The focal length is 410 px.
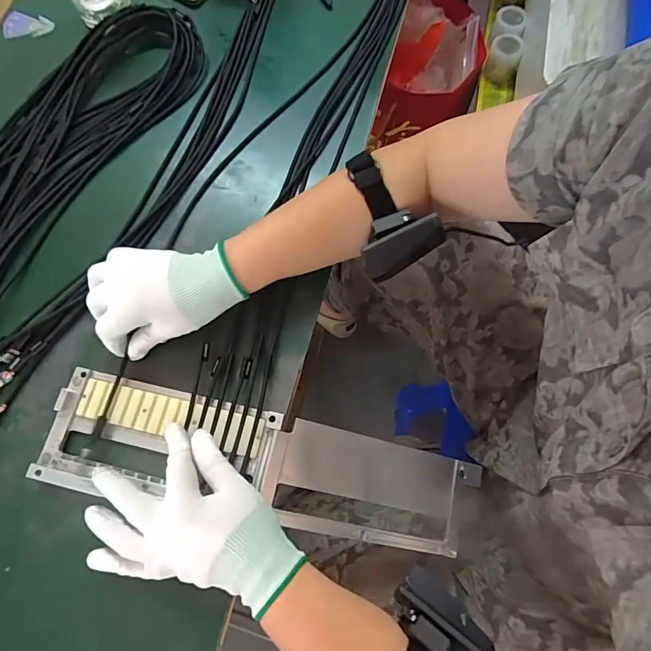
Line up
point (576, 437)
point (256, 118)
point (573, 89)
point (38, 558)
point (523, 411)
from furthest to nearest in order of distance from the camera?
point (256, 118) → point (523, 411) → point (38, 558) → point (576, 437) → point (573, 89)

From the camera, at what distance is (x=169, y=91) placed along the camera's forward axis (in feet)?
1.602

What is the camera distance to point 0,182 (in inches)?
17.87

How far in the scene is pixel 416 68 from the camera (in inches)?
30.33

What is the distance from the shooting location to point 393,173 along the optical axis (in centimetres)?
34.7

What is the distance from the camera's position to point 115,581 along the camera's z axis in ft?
1.067

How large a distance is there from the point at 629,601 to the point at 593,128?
26.3 centimetres

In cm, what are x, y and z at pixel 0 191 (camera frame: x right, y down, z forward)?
(-35.4, -14.6, 44.9)

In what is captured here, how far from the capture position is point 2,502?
1.176 ft

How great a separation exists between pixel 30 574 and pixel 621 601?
0.427 meters

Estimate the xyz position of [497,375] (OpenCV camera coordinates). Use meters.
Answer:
(0.198, 0.057, 0.474)

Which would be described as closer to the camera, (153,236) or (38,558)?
(38,558)

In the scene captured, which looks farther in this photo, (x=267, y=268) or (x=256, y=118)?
(x=256, y=118)

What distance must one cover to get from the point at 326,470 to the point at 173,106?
44.3 cm

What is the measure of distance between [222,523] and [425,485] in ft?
0.640

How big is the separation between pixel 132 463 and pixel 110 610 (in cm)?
11.0

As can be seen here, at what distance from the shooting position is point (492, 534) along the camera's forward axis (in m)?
0.458

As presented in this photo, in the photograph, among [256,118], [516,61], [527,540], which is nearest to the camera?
[527,540]

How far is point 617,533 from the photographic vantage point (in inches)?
9.55

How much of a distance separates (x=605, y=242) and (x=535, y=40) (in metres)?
0.614

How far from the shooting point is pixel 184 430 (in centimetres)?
35.3

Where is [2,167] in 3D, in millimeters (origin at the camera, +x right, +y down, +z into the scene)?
(-359, -176, 459)
